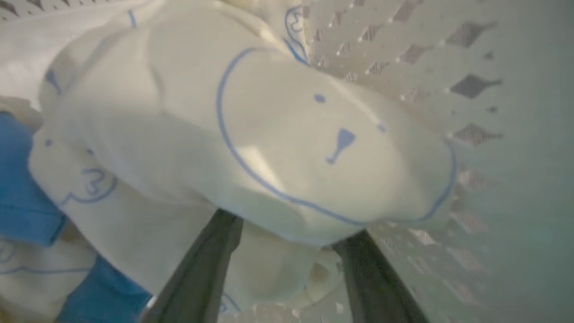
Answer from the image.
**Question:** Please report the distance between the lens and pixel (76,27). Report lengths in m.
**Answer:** 0.107 m

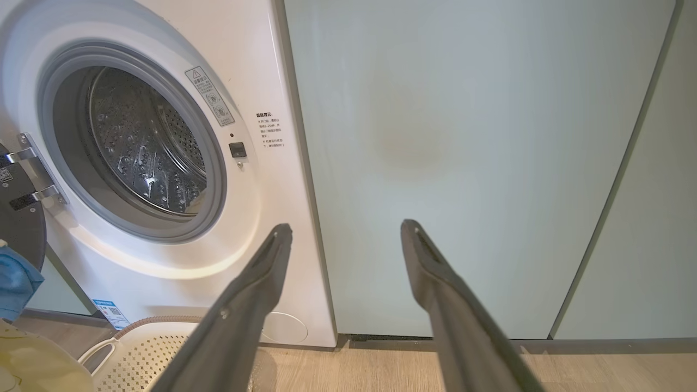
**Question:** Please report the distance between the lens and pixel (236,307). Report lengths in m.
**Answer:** 0.070 m

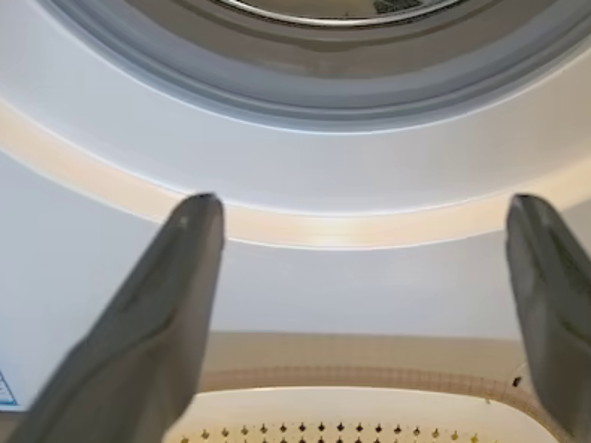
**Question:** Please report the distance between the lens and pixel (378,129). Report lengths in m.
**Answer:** 0.389 m

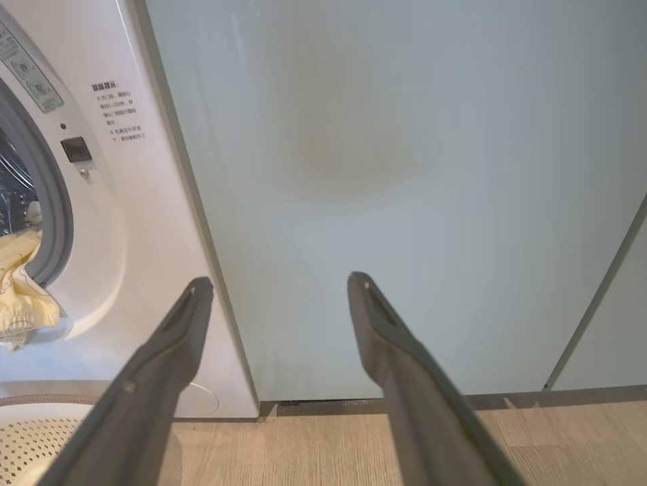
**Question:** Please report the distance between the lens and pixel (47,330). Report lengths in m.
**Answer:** 0.407 m

